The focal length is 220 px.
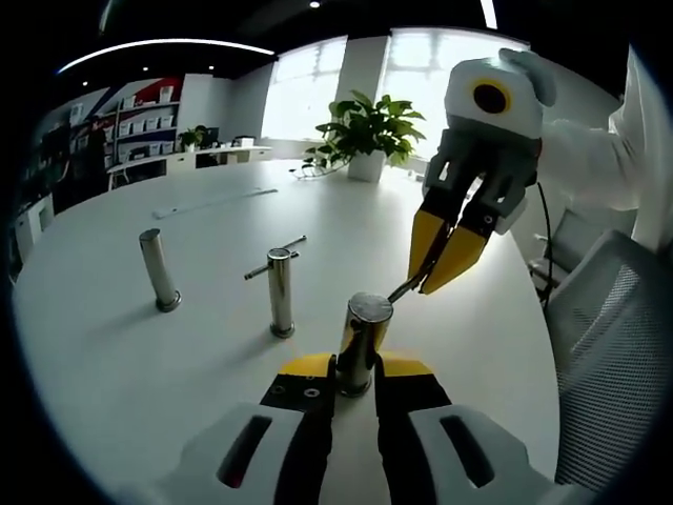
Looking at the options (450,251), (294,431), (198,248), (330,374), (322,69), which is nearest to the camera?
(294,431)

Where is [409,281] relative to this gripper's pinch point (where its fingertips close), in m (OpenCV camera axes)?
(0.031, -0.044, 0.013)

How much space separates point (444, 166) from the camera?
0.146m

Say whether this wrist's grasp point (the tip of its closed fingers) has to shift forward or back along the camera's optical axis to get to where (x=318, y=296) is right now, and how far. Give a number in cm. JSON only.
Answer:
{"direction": "forward", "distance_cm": 7.7}

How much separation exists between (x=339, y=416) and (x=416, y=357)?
0.073 metres

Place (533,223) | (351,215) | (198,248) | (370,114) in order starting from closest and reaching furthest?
(198,248), (351,215), (370,114), (533,223)

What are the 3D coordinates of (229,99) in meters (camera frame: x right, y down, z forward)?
(-2.861, -3.722, 3.709)

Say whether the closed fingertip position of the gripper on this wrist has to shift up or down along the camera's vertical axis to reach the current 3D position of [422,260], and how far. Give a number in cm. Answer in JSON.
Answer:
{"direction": "up", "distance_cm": 5.6}

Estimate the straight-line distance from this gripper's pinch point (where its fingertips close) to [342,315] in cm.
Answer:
6.3

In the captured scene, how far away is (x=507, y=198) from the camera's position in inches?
4.61

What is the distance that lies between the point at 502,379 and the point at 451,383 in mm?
50

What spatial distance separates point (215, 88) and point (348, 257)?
5752 mm

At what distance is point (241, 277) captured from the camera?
0.195 m

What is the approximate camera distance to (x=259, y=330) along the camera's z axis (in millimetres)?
145

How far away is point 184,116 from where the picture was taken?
302.2cm

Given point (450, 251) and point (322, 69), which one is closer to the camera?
point (450, 251)

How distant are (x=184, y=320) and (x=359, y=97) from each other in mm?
862

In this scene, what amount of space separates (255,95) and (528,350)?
16.632 ft

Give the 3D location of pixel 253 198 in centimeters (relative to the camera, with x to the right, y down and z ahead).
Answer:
(-20.1, -12.2, 42.2)

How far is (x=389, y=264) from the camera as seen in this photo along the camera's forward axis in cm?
26.3

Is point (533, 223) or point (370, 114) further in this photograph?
point (533, 223)

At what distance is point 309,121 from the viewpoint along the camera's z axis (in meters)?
2.922

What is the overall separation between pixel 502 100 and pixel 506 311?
0.216 metres

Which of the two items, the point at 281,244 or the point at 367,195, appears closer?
the point at 281,244

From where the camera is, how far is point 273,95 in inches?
123.08

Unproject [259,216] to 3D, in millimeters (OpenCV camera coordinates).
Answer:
(-150, -67, 340)

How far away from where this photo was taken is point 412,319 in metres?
0.183
